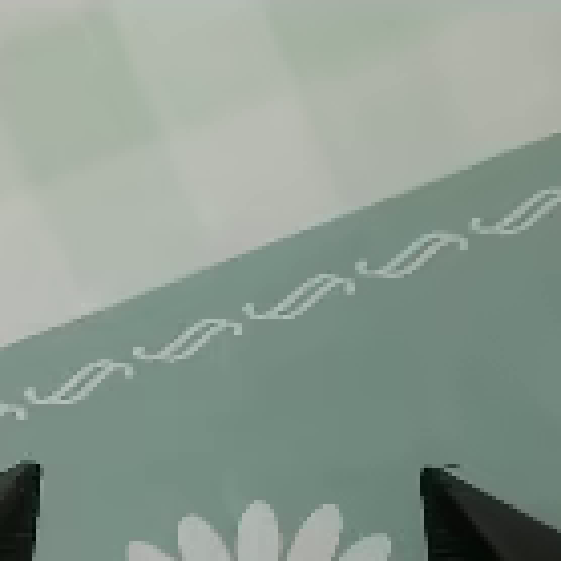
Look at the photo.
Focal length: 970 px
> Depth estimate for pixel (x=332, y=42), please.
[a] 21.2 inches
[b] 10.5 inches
[b] 10.5 inches
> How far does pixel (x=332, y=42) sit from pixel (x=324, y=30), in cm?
0.4 centimetres
